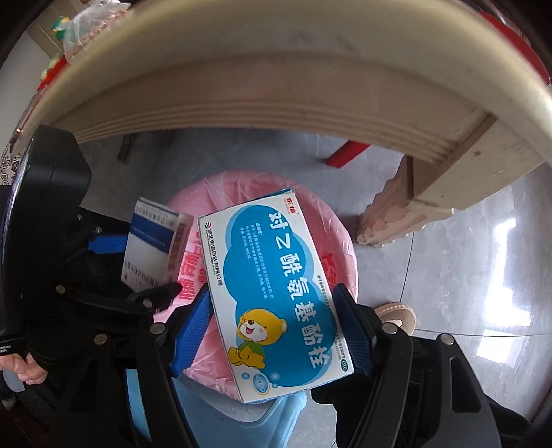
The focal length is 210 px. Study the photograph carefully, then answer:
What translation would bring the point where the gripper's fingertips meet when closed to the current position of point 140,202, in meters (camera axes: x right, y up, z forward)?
(-0.118, 0.063, 0.030)

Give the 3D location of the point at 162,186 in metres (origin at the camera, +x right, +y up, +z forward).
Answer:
(-0.344, 0.142, 0.584)

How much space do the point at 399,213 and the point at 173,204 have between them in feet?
0.94

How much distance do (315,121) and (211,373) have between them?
271mm

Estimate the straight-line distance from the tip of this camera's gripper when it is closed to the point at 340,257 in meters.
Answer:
0.11

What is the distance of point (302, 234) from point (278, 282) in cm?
2.9

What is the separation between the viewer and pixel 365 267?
0.45 m

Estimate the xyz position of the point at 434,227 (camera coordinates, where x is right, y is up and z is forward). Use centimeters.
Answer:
(42.1, 1.4, 43.8)

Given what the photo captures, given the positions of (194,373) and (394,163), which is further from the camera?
(394,163)

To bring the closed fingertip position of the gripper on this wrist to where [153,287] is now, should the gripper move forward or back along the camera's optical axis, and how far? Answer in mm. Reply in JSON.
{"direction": "forward", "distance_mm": 21}

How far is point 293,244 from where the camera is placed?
11.3 centimetres

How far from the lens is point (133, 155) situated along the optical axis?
64.6 cm

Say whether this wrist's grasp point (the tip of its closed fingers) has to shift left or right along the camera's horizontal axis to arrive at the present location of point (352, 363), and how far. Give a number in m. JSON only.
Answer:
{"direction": "right", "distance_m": 0.038}

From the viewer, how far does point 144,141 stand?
64.9 centimetres

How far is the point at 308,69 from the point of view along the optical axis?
7.8 cm

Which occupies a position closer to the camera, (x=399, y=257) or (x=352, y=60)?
(x=352, y=60)

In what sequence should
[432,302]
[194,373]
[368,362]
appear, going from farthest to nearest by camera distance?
[432,302] > [194,373] > [368,362]

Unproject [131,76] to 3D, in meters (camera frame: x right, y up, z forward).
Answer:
(-0.089, 0.099, 0.083)

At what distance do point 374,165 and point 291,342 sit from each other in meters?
0.53

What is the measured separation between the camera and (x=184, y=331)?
0.241 feet

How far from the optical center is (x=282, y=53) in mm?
69

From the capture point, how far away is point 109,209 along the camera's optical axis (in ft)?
2.02

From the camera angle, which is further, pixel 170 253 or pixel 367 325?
pixel 170 253

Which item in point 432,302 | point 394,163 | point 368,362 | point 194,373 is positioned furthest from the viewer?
point 394,163

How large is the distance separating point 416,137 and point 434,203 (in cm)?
11.0

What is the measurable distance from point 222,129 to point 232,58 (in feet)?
1.91

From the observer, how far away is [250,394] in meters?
0.08
